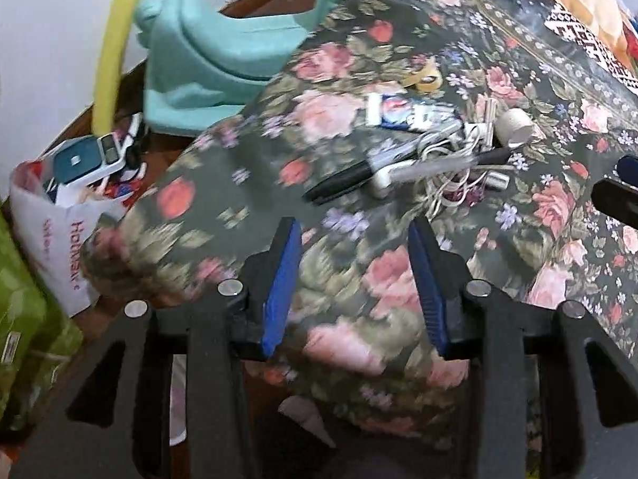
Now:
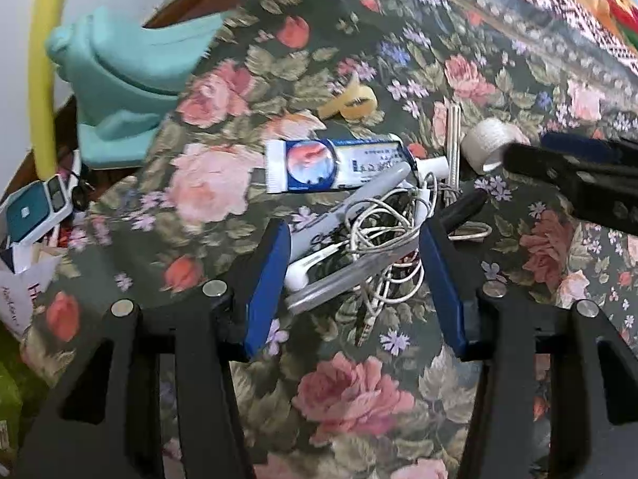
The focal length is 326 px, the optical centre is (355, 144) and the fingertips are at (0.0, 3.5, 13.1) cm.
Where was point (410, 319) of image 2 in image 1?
[452, 230]
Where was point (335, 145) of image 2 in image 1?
[413, 103]
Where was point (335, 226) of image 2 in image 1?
[411, 150]
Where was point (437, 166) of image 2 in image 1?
[478, 127]
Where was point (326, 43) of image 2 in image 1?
[405, 42]
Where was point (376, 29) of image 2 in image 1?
[440, 38]
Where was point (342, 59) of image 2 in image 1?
[416, 54]
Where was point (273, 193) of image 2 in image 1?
[370, 125]
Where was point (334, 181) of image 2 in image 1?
[411, 125]
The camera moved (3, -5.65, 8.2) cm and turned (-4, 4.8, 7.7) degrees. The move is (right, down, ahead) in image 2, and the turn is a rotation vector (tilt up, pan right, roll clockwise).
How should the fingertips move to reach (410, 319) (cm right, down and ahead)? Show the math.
Match in image 1: (452, 230)
Lens distortion: too large to triangulate
Depth by eye ≈ 15.8 cm
Right of the camera ≈ 3.0 cm
Down from the camera ≈ 9.6 cm
Offset = (right, down, depth) − fingertips = (3.0, 9.6, 15.8) − (0.0, 3.5, 13.1) = (3.0, 6.1, 2.7) cm
Is that point where the fingertips would close? no
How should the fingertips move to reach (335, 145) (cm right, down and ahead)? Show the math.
Match in image 1: (413, 103)
Lens distortion: small
With the camera's turn undone = (413, 103) rotated by (4, -4.8, -7.7) degrees = (378, 75)
Parallax in y = 75 − 145 = -70 px
Pixels from centre = 75 − 144 = -69 px
Depth = (focal length × move down − pixels from centre × move ahead) ÷ parallax = (326 × (-5.65) − (-69) × 8.2) ÷ (-70) = (-1841.9 − (-565.8)) ÷ (-70) = -1276.1 ÷ (-70) = 18.2 cm
Right of the camera = (x − centre x) × depth ÷ focal length = (335 − 355) × 18.2 ÷ 326 = -1.1 cm
Down from the camera = (y − centre y) × depth ÷ focal length = (145 − 144) × 18.2 ÷ 326 = 0.1 cm
Offset = (right, down, depth) − fingertips = (-1.1, 0.1, 18.2) − (0.0, 3.5, 13.1) = (-1.1, -3.4, 5.1) cm
Is that point where the fingertips would close? no
